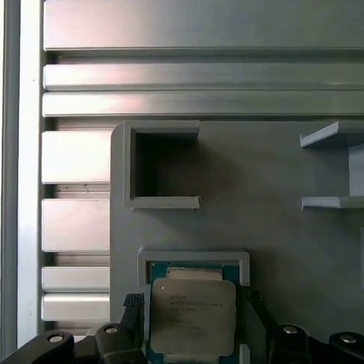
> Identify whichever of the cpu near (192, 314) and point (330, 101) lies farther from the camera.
I think point (330, 101).
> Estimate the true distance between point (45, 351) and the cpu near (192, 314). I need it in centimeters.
Around 7.6cm.
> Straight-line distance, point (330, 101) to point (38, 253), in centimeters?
Straight line: 19.5cm.
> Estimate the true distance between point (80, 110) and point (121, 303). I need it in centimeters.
Approximately 11.4cm.
